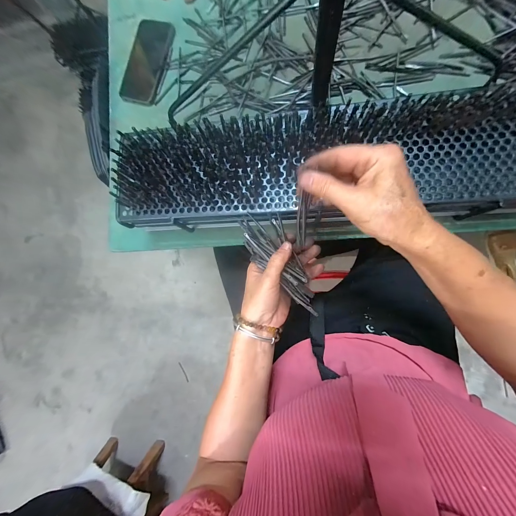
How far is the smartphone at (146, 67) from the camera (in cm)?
45.0
